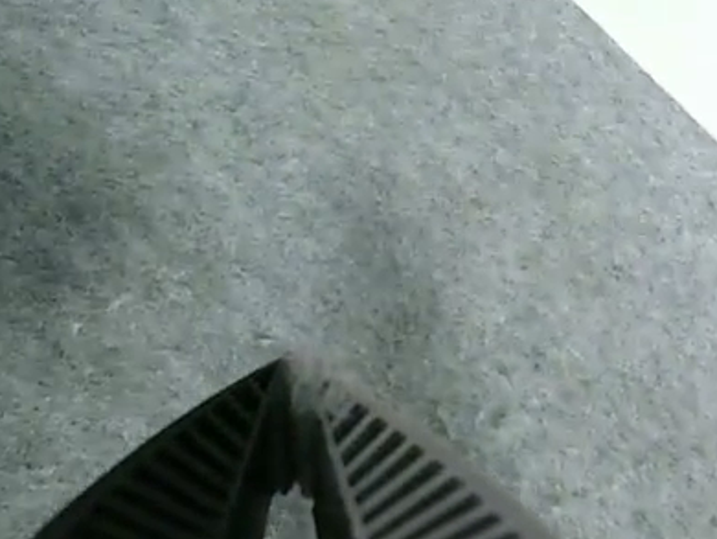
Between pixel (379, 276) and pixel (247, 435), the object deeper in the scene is pixel (379, 276).
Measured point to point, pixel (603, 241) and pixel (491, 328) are 3.2 inches apart.
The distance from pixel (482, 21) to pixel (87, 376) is 10.4 inches.
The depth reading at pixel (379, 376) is 11.7 inches.
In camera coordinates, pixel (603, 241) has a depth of 14.6 inches.
